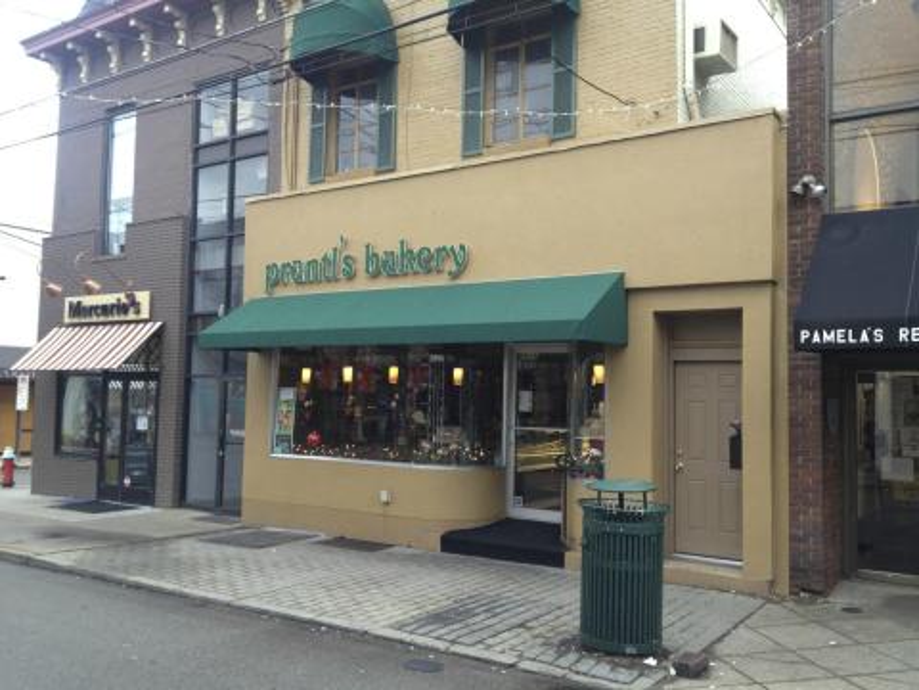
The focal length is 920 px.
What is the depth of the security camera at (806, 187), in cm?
919.5
